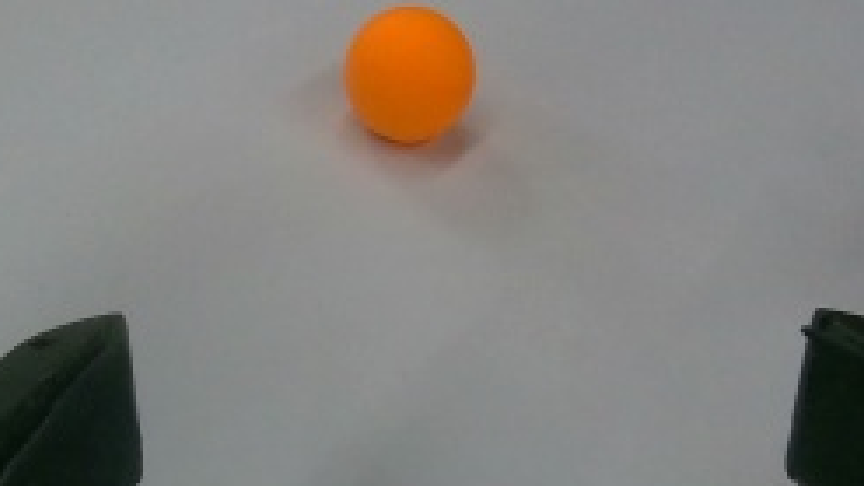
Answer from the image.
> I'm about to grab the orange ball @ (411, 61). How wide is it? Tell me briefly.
To grasp the orange ball @ (411, 61), the gripper must open about 38 millimetres.
